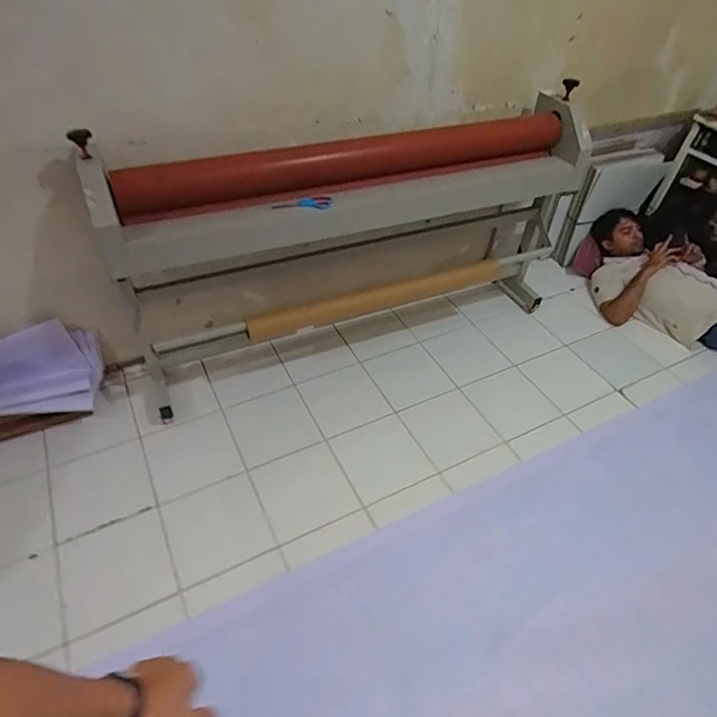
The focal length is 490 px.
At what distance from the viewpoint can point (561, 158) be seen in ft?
6.210

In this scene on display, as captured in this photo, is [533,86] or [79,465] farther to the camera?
[533,86]

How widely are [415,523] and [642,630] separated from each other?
743 mm

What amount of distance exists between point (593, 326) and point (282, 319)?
1529 millimetres

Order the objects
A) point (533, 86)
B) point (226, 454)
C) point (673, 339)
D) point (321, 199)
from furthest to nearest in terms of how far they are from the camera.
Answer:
point (673, 339) > point (533, 86) > point (226, 454) > point (321, 199)

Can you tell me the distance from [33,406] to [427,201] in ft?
5.161

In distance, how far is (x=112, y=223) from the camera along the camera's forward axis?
54.59 inches

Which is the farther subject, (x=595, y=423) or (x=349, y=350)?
(x=349, y=350)

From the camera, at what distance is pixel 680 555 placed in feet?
5.396

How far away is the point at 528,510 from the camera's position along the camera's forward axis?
1.733 meters

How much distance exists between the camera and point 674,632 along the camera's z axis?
4.907ft

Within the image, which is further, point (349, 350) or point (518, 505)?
point (349, 350)

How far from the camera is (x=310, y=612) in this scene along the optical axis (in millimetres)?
1352

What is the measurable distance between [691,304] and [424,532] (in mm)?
1745

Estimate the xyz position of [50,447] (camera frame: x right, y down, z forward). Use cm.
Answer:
(-110.7, 31.9, 177.6)

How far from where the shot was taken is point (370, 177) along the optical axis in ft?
5.612

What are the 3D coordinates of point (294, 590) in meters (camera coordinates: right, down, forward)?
(-0.178, 0.649, 1.386)

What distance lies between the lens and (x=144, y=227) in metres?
1.458

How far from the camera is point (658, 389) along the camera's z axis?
6.838 ft

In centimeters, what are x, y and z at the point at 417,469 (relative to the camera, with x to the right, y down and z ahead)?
(21.4, 39.9, 178.5)

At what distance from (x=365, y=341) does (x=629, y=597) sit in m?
1.387

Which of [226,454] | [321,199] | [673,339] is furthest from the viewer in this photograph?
[673,339]

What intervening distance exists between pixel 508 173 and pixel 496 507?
1238 millimetres
